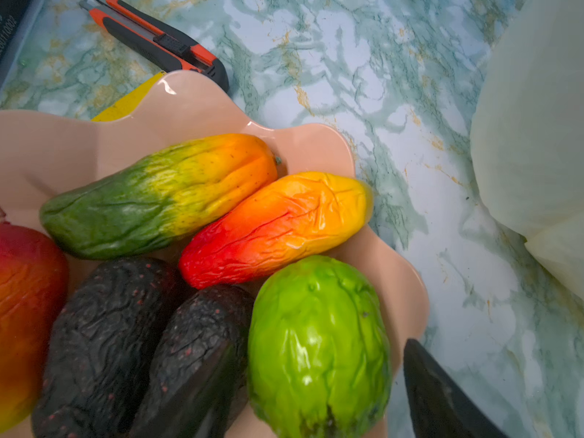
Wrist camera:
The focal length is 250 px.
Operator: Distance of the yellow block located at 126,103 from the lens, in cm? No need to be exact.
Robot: ~21 centimetres
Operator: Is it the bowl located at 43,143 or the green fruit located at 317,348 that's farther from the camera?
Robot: The bowl
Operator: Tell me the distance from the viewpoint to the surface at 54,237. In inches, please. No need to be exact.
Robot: ~6 inches
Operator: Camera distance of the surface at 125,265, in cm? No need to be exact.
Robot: ~14 centimetres
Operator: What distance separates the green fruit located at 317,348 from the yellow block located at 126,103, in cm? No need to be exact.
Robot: ~23 centimetres
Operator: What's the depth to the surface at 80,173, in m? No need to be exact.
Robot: ~0.16 metres
